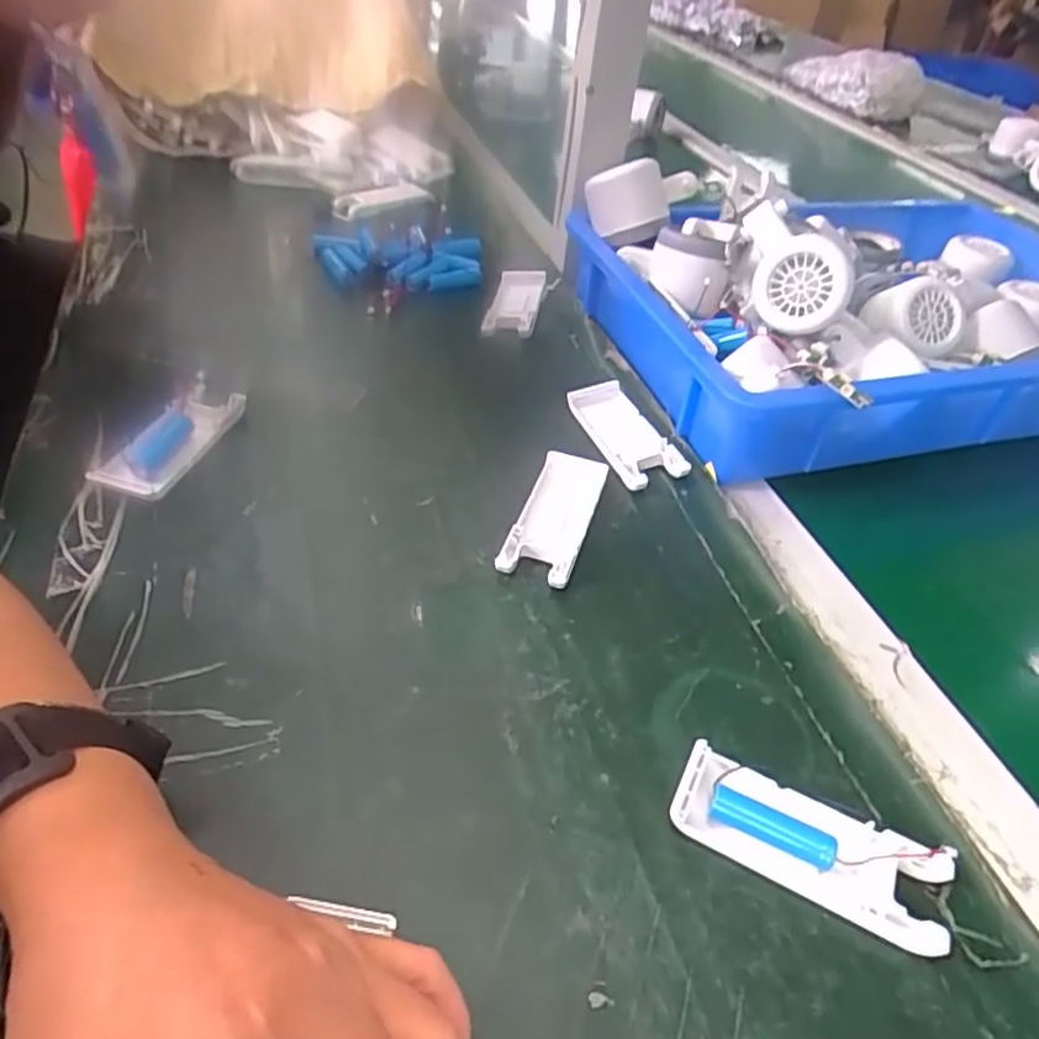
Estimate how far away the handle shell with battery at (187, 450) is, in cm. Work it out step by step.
Opposite edges: (117, 492), (240, 393)
True span ≈ 9.7 cm
Apparent span = √((240 − 117)² + (492 − 393)²) = 158 px
Focal length ≈ 720 px
Depth = focal length × true span / apparent span = 720 × 9.7 / 158 = 44.2 cm
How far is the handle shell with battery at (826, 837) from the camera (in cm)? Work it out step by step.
Opposite edges: (668, 808), (950, 934)
True span ≈ 12.5 cm
Apparent span = √((950 − 668)² + (934 − 808)²) = 309 px
Depth = focal length × true span / apparent span = 720 × 12.5 / 309 = 29.1 cm
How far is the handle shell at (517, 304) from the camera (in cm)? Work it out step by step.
Opposite edges: (541, 270), (521, 337)
True span ≈ 5.8 cm
Apparent span = √((541 − 521)² + (337 − 270)²) = 70 px
Depth = focal length × true span / apparent span = 720 × 5.8 / 70 = 59.7 cm
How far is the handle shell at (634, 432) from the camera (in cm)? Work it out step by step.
Opposite edges: (594, 384), (677, 479)
True span ≈ 8.3 cm
Apparent span = √((677 − 594)² + (479 − 384)²) = 126 px
Depth = focal length × true span / apparent span = 720 × 8.3 / 126 = 47.4 cm
